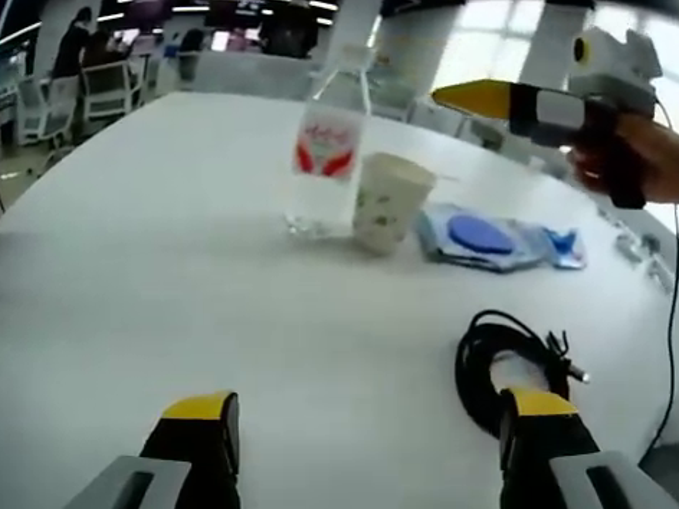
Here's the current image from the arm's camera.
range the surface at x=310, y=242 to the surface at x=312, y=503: 21.5 cm.
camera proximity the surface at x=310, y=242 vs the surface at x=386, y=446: The surface at x=386, y=446.
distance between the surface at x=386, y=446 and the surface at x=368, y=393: 3.5 cm.
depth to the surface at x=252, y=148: 45.8 cm.
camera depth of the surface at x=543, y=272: 35.3 cm.
